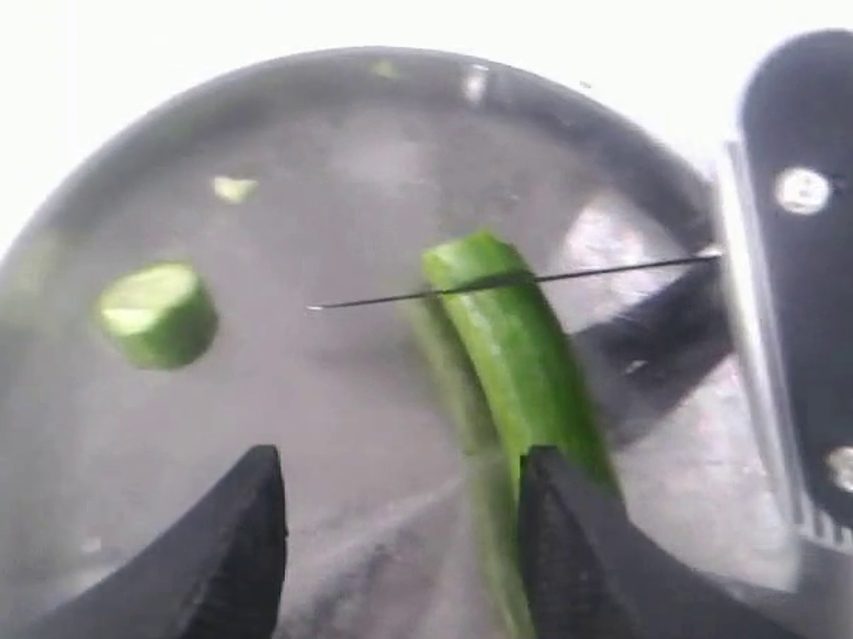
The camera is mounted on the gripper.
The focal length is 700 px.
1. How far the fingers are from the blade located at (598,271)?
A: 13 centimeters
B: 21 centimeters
A
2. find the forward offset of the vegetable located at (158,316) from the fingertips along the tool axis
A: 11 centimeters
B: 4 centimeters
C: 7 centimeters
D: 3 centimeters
C
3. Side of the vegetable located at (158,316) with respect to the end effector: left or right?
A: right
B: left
B
